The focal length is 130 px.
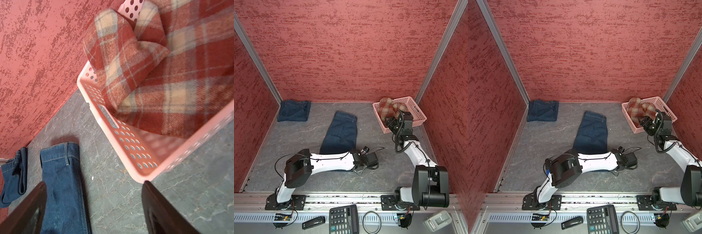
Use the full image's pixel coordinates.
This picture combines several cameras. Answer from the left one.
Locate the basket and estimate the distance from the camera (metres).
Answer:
(134,154), 0.202 metres

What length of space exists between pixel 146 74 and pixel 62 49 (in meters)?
0.264

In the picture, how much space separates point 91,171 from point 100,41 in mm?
281

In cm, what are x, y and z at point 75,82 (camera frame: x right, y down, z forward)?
(-15.4, -11.9, 46.3)

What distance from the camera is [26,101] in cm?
44.3

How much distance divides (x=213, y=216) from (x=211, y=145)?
0.083 metres

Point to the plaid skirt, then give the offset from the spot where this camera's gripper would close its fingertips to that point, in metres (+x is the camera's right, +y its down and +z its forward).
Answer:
(181, 81), offset (0.109, -0.097, 0.118)

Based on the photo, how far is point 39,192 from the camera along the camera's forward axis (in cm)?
7.8

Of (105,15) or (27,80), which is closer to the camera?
(105,15)

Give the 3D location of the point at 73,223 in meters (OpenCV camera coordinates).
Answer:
(-0.105, 0.238, 0.305)

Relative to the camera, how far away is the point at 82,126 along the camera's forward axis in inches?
15.37

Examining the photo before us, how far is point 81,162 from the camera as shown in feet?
1.190

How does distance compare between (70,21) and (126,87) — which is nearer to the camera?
(126,87)

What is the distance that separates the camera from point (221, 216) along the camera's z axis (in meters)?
0.191

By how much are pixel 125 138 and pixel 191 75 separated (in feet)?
0.416

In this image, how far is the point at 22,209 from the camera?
2.44 inches

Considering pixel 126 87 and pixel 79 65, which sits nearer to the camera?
pixel 126 87

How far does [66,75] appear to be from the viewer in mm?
424

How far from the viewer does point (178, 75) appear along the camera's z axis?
21.6 centimetres
